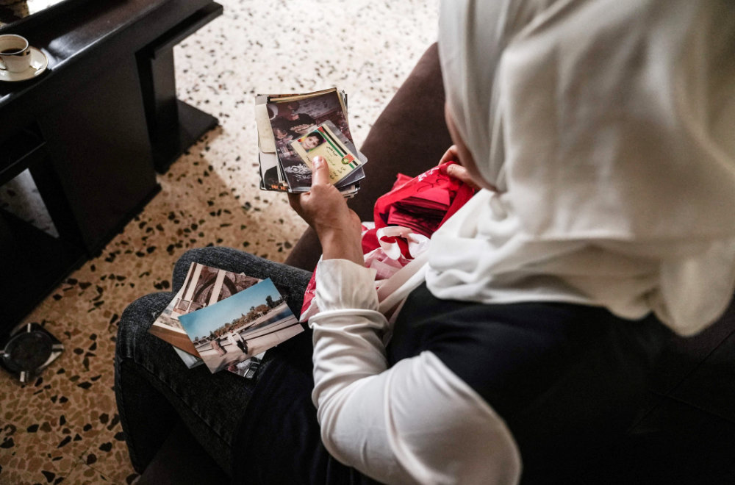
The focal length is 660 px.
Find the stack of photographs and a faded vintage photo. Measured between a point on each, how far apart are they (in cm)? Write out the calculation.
Stack of photographs: pixel (306, 140), depth ≈ 91.2 cm
Faded vintage photo: pixel (241, 327), depth ≈ 83.2 cm
Offset in the image plane ≈ 25.8 cm
Depth offset = 91.2 − 83.2 = 8.0 cm
Distance = √(offset in the image plane² + depth offset²) = √(25.8² + 8.0²) = 27.0 cm
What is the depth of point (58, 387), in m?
1.109
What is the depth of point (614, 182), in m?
0.522
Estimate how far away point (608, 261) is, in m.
0.550
